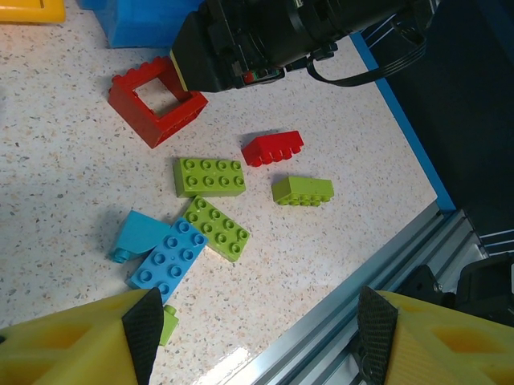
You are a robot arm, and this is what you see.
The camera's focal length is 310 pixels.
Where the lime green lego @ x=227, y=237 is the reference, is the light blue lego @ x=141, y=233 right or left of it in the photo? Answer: left
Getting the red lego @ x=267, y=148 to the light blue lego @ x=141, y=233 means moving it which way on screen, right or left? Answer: left
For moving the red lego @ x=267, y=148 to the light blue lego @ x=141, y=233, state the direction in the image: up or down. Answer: down
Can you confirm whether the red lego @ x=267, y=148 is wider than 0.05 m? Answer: no
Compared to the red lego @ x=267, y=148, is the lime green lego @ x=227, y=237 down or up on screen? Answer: down
